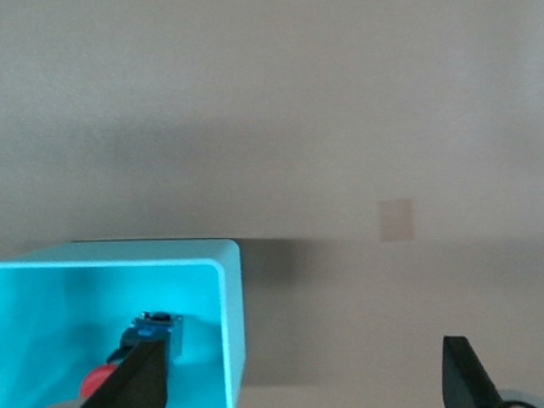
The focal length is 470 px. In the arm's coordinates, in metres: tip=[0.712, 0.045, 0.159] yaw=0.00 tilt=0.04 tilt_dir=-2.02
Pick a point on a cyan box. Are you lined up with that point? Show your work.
Cyan box: at (43, 313)
Spot straight below the gripper: (326, 232)
Gap right in the picture: about -0.187 m
Gap up in the picture: about -0.045 m
Picture right, in the arm's axes = (cos(yaw), sin(yaw)) = (cos(0.00), sin(0.00)) = (1.000, 0.000)
Picture up, in the arm's axes = (-sin(yaw), cos(yaw)) = (0.000, 1.000)
Move = gap right * picture right + gap up * picture up = -0.187 * (1.000, 0.000) + (-0.045) * (0.000, 1.000) = (-0.187, -0.045) m
Target = tip + move = (0.712, 0.045) + (-0.187, -0.045) = (0.525, 0.000) m
Distance to move = sqrt((-0.187)^2 + (-0.045)^2) = 0.192 m
Lined up (within 0.02 m)? 0.192 >= 0.02, so no
